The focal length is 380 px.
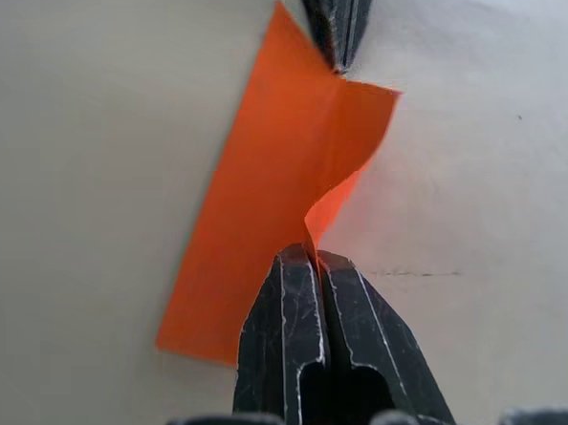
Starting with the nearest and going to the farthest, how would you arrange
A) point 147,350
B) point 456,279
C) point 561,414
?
point 561,414, point 147,350, point 456,279

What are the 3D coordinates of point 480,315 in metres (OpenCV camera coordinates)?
(0.063, 0.033, 0.119)

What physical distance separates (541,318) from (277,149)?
0.343ft

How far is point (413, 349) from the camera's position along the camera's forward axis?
6.2cm

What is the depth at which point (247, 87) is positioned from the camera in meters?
0.142

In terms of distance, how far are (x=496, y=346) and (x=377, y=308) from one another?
0.072 meters

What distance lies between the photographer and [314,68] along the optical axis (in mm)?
152

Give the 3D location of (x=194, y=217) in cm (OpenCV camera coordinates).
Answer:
(-2.8, 0.2, 11.7)

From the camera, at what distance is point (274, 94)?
5.46 inches

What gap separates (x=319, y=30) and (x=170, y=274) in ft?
0.378

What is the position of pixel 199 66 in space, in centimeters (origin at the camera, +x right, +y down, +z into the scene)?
(-3.2, -5.5, 14.2)

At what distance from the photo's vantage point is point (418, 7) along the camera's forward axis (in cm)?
18.3

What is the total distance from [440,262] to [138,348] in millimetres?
96

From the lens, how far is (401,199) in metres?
0.132

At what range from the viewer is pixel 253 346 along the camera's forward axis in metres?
0.062

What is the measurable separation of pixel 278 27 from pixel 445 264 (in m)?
0.115

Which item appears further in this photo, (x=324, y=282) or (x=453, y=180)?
(x=453, y=180)

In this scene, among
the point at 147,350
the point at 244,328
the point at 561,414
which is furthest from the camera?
the point at 147,350

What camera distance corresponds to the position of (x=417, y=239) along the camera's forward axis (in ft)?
0.414

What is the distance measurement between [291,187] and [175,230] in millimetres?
38

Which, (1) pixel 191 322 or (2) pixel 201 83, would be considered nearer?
(1) pixel 191 322

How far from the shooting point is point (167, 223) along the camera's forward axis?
11.4 cm
